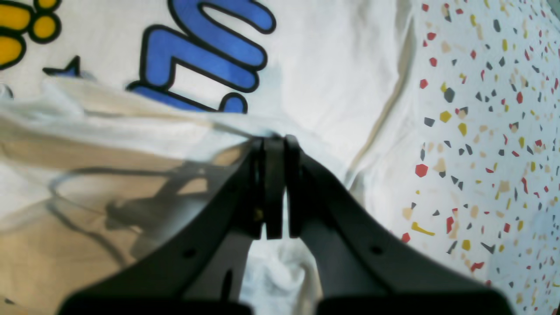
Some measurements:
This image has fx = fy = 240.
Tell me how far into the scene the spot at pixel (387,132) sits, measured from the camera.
0.209 m
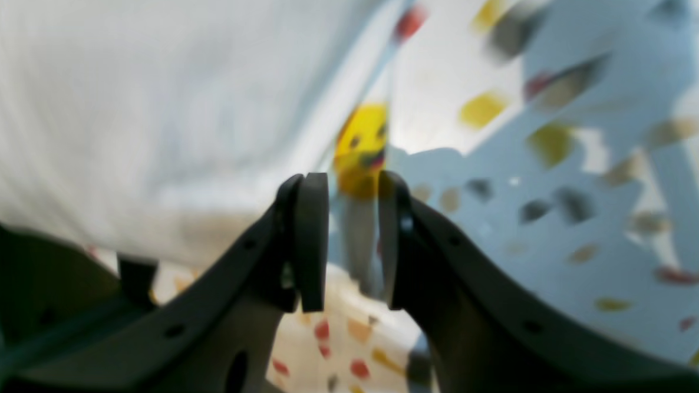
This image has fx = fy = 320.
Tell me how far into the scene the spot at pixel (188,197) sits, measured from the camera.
0.158 m
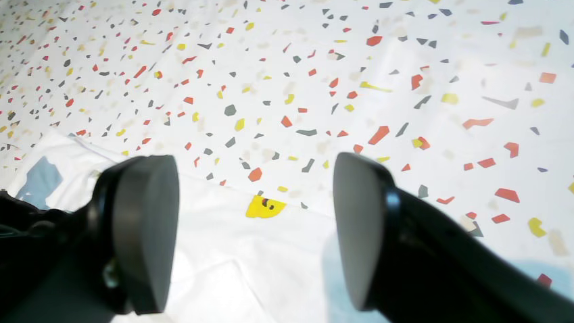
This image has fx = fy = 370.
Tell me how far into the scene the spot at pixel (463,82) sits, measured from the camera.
0.323 m
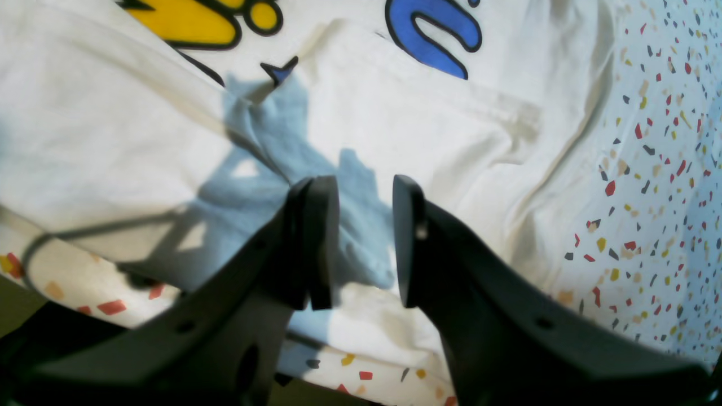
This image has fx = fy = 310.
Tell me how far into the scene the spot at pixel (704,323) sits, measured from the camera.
0.361 m
